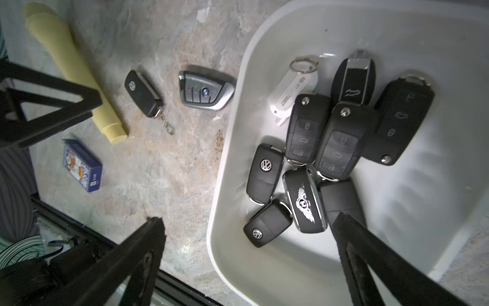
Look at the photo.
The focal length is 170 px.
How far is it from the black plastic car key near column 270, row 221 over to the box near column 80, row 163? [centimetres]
36.7 cm
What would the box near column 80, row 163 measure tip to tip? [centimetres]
9.9 cm
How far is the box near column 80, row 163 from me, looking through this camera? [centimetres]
32.3 cm
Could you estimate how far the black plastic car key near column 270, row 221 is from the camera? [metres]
0.204 m
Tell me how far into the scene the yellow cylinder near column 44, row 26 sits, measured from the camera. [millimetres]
256 mm
